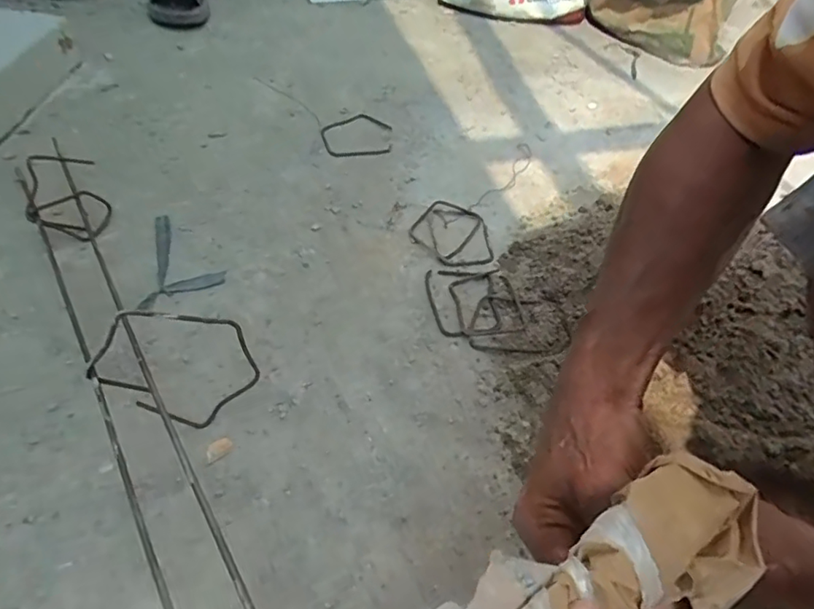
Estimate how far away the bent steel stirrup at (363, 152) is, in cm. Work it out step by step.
Edges: (320, 136), (392, 131)
Real size ≈ 11.4 cm
Size in the image = sqrt((392 - 320)^2 + (136 - 131)^2) = 72 px
Focal length ≈ 560 px
Distance from the camera = focal length * real size / size in the image = 560 * 11.4 / 72 = 88.7 cm
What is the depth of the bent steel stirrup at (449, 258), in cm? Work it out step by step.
Edges: (408, 233), (488, 233)
Real size ≈ 10.7 cm
Size in the image = 488 - 408 = 80 px
Distance from the camera = focal length * real size / size in the image = 560 * 10.7 / 80 = 74.9 cm
